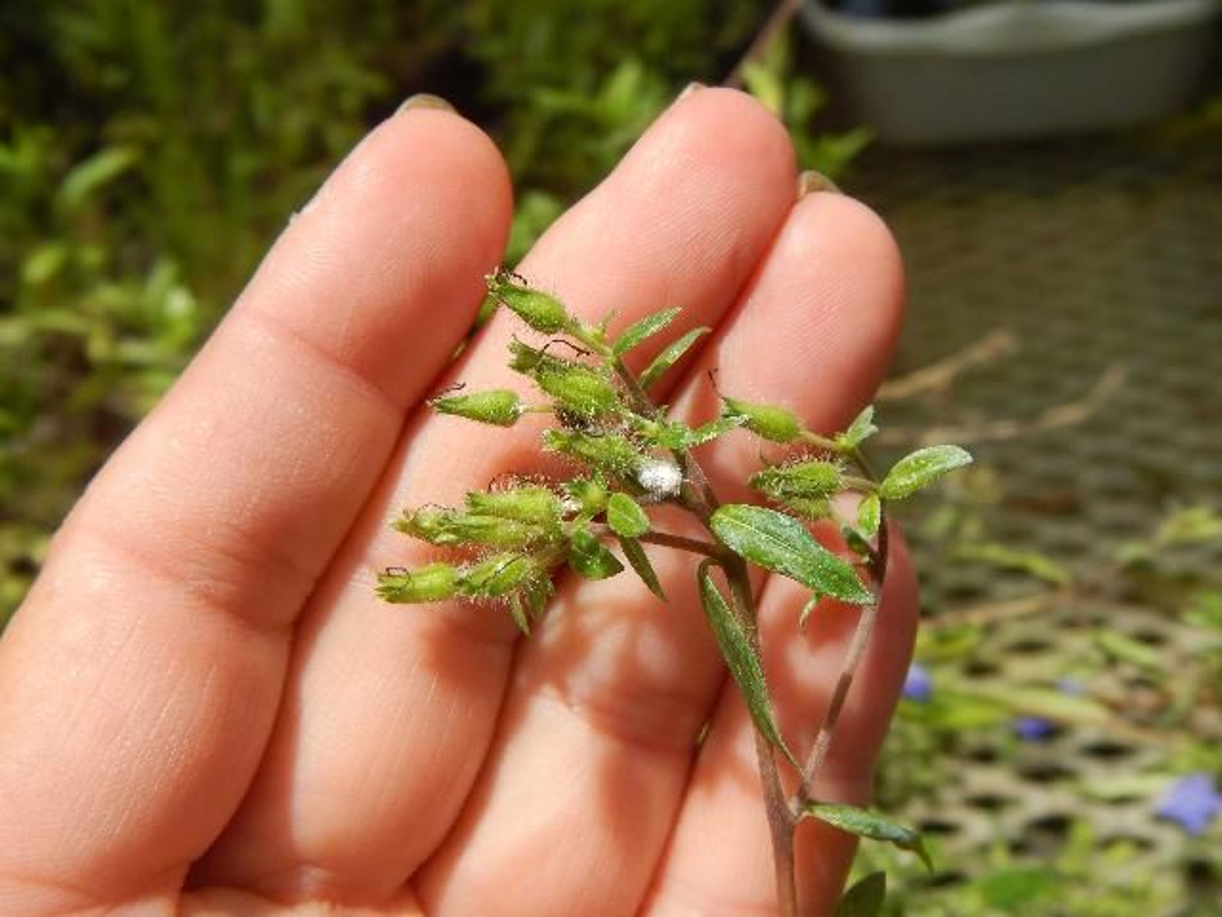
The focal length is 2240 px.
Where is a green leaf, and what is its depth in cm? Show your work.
Position in the image: (741, 660)
Edge pixels: (701, 564), (795, 765)
Span in pixels = √((795 - 701)² + (765 - 564)²) = 222 px
Physical span ≈ 1.9 cm
Distance = focal length × physical span / span in pixels = 2240 × 1.9 / 222 = 19.2 cm
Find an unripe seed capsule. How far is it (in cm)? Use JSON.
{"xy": [531, 304], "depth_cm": 18.9}
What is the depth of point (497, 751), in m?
0.22
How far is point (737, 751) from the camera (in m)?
0.22
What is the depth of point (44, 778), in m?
0.19
